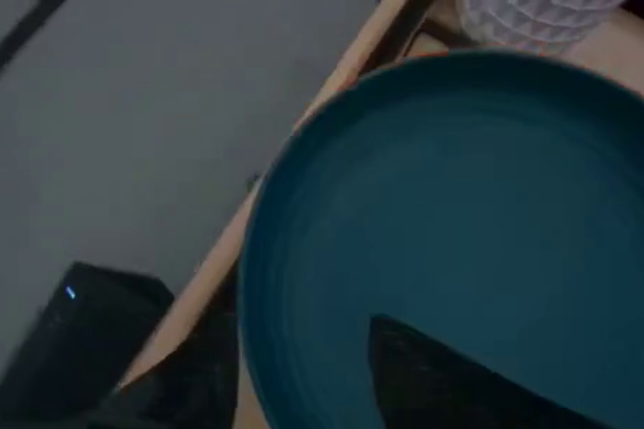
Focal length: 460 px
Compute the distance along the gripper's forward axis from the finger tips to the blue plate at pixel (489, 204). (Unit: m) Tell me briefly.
It's 0.113 m.
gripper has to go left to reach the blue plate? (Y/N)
N
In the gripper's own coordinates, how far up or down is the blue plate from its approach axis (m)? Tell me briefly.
You need 0.007 m up.
